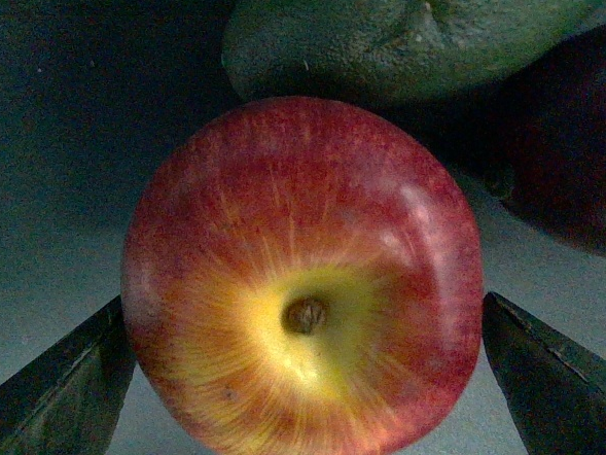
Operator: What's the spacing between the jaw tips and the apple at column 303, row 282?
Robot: approx. 0.03 m
